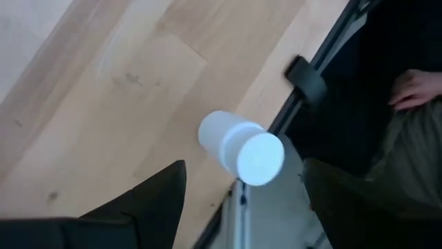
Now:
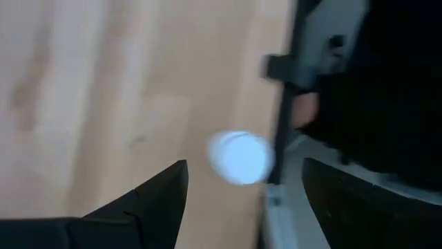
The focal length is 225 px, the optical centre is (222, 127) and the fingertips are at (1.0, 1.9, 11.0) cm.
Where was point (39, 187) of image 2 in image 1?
out of view
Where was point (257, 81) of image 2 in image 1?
[277, 74]
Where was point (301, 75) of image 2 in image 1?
[312, 88]
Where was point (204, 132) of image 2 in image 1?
[206, 105]
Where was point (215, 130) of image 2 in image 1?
[218, 107]
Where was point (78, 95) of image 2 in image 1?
out of view
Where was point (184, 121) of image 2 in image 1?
[191, 83]
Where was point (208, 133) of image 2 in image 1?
[211, 109]
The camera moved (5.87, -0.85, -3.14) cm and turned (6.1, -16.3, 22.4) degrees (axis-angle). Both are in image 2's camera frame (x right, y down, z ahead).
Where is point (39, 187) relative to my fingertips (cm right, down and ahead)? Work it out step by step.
Same point in image 1: out of view, so can't triangulate
Estimated depth ≈ 21.3 cm
Right of the camera ≈ -17.6 cm
Down from the camera ≈ 5.8 cm
From the fingertips = (right, down, depth) - fingertips = (-17.6, 5.8, 21.3) - (1.0, 1.9, 11.0) = (-18.6, 3.9, 10.3) cm
Between the fingers? no
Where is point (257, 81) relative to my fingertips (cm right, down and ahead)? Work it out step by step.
Same point in image 1: (277, 74)
Lens distortion: small
Corrected for the turn = (277, 74) rotated by (-6.1, 16.3, -22.4) degrees = (325, 63)
Disparity in x = 325 - 257 = 68 px
Pixels from centre = 325 - 222 = 103 px
Depth = (focal length · move right - pixels from centre · move ahead) / disparity = (225 · 5.87 - 103 · (-3.14)) / 68 = (1320.75 - (-323.42)) / 68 = 1644.17 / 68 = 24.2 cm
Right of the camera = (x - centre x) · depth / focal length = (257 - 222) · 24.2 / 225 = 3.8 cm
Down from the camera = (y - centre y) · depth / focal length = (81 - 127) · 24.2 / 225 = -4.9 cm
From the fingertips = (right, down, depth) - fingertips = (3.8, -4.9, 24.2) - (1.0, 1.9, 11.0) = (2.8, -6.8, 13.2) cm
Between the fingers? no
